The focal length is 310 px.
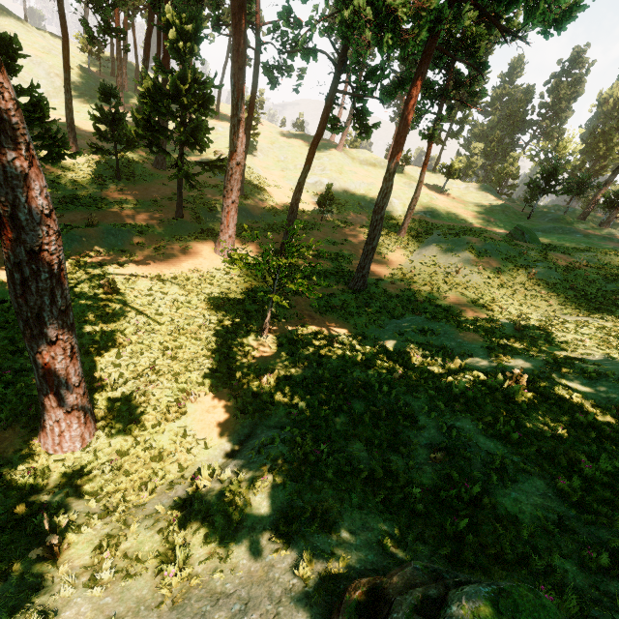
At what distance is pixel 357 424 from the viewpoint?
942 cm

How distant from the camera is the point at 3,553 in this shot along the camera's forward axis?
18.7ft

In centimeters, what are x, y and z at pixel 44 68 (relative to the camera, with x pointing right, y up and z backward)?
(-3793, 3460, -4438)

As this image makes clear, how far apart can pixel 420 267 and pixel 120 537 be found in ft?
75.4

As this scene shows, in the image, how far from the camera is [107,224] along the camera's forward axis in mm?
19000

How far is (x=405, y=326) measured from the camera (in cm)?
1498

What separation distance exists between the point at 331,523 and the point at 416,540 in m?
1.55

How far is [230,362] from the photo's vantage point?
1230 cm

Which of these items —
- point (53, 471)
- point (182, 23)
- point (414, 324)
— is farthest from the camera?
point (182, 23)

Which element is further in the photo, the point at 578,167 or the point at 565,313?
the point at 578,167

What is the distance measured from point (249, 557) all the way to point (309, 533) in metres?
1.17

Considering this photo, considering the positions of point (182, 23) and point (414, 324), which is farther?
point (182, 23)

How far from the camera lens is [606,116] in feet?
194

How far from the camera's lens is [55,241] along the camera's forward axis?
235 inches

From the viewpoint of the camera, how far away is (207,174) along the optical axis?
31.7 m

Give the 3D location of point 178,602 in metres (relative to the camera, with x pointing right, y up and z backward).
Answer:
(-2.10, -4.70, -4.97)

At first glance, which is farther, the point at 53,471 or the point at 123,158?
the point at 123,158

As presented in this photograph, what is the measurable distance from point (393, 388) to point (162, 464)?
7117 mm

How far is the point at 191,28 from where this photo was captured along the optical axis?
16.3 meters

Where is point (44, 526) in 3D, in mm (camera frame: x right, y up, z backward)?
(-5120, -4187, -5969)

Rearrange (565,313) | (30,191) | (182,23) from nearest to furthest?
(30,191)
(182,23)
(565,313)

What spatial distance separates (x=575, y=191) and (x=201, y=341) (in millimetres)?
50676

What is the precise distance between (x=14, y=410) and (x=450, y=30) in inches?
1178
